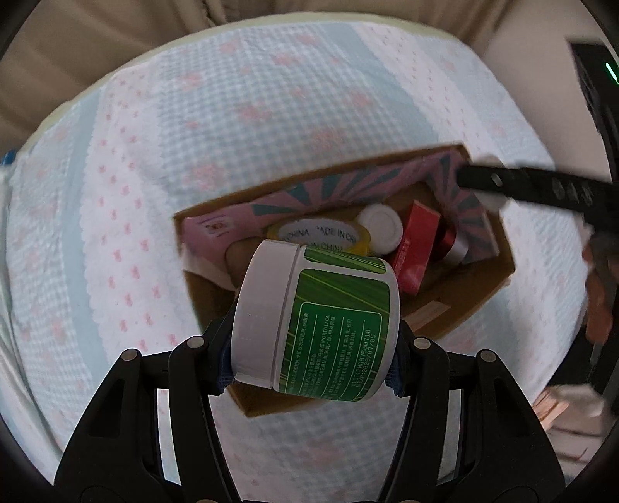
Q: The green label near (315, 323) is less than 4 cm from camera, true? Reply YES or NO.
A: NO
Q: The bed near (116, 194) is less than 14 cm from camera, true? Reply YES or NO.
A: NO
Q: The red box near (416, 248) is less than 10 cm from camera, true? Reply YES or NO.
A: NO
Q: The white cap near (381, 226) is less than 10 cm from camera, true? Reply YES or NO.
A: NO
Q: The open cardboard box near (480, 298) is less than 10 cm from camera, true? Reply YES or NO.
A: NO
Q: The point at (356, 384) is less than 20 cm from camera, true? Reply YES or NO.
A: YES
